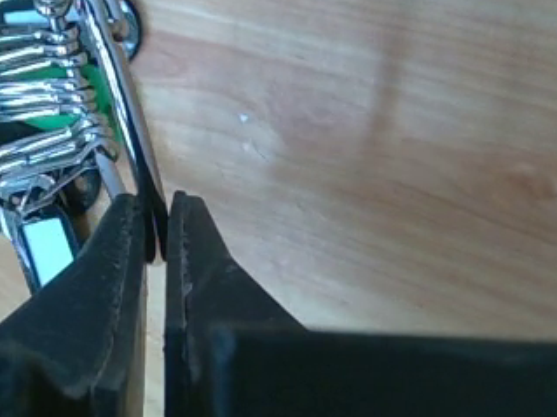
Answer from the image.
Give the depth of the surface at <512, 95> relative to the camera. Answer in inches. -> Approximately 6.1 inches.
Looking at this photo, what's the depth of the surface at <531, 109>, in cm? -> Estimated at 15.5 centimetres.
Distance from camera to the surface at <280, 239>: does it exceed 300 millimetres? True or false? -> false
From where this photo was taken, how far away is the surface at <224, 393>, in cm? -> Maybe 3.5 centimetres.
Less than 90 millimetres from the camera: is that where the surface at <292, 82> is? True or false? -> false
